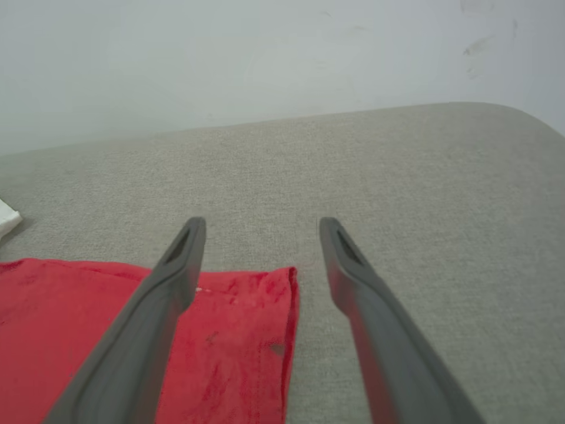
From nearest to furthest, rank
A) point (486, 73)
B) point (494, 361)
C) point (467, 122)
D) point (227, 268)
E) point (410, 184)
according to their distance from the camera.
point (494, 361) < point (227, 268) < point (410, 184) < point (467, 122) < point (486, 73)

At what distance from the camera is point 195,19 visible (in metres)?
0.449

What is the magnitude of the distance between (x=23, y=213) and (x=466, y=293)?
410mm

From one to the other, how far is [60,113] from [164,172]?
1.363ft

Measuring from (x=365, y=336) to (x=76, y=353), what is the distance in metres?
0.193

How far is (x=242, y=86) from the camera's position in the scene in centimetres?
52.2

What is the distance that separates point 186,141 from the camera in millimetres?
382

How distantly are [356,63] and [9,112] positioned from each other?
2.265 feet

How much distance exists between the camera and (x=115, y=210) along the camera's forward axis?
27.2 cm

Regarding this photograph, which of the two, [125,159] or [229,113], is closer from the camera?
[125,159]

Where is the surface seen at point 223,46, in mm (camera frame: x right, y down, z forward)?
(-100, -282, 477)

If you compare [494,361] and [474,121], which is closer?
[494,361]

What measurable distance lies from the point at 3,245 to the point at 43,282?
101 mm

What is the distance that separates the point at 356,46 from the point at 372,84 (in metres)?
0.073

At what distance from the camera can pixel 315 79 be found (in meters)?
0.519

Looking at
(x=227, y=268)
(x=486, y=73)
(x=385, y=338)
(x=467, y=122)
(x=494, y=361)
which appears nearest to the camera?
(x=385, y=338)

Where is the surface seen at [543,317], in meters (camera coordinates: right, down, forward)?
(0.158, 0.064, 0.181)

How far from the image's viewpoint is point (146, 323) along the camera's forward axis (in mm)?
65

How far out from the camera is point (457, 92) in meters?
0.539

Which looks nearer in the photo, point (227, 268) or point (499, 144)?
point (227, 268)

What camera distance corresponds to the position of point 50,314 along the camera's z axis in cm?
19.1

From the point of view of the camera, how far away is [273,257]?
220 millimetres

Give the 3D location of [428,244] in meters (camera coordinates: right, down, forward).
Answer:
(0.108, 0.024, 0.220)
